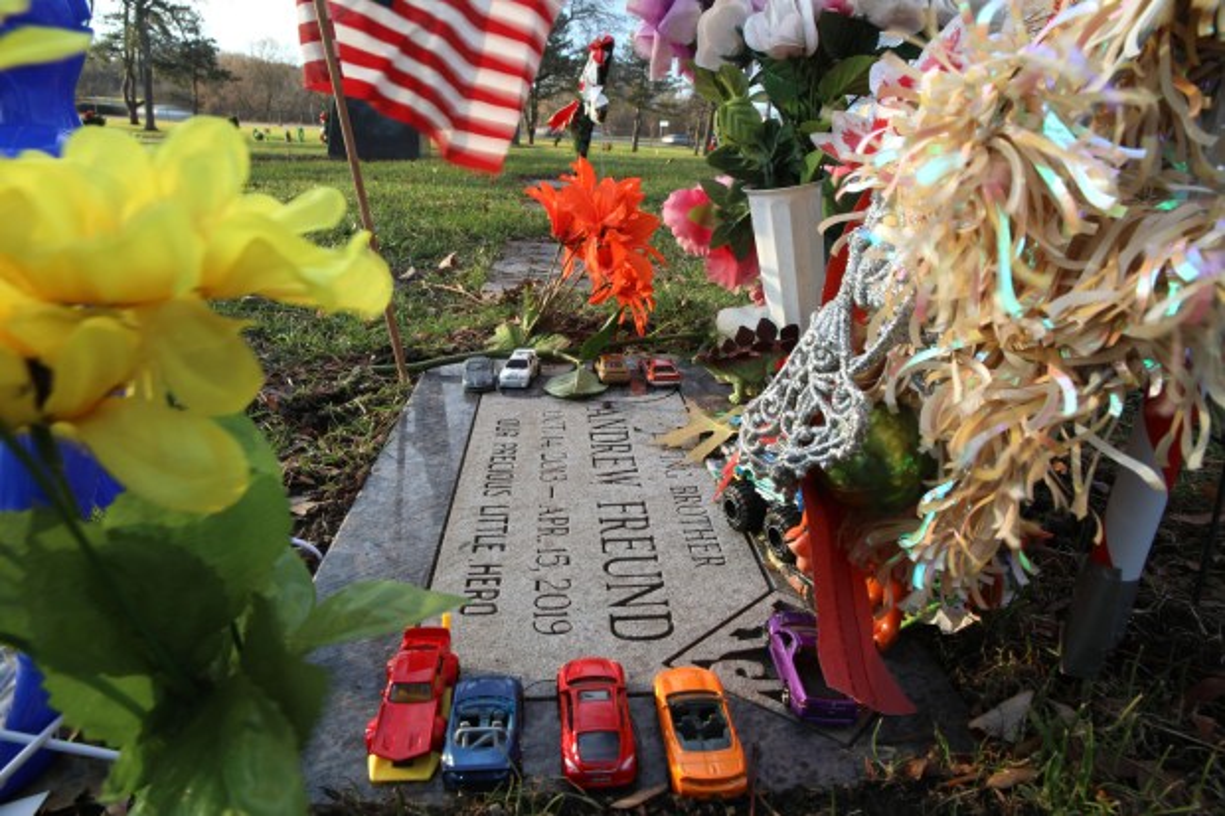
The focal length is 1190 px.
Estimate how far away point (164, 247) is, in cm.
28.0
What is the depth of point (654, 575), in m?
0.683
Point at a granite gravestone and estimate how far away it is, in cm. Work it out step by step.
Pixel: (577, 579)
Edges: (358, 502), (963, 716)
Span in pixels = √((963 - 358)² + (716 - 502)²) = 642 px
Real span ≈ 37.8 cm
Depth = focal length · real span / span in pixels = 1190 · 37.8 / 642 = 70.1 cm
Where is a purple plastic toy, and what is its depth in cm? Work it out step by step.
Pixel: (805, 672)
Edges: (775, 613), (834, 726)
Span in pixels = √((834 - 775)² + (726 - 613)²) = 127 px
Real span ≈ 6.3 cm
Depth = focal length · real span / span in pixels = 1190 · 6.3 / 127 = 59.0 cm
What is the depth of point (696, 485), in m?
0.797
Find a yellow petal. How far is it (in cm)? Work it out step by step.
Pixel: (295, 269)
Edges: (206, 253), (390, 285)
Span in pixels = √((390 - 206)² + (285 - 253)²) = 187 px
Real span ≈ 4.6 cm
Depth = focal length · real span / span in pixels = 1190 · 4.6 / 187 = 29.3 cm
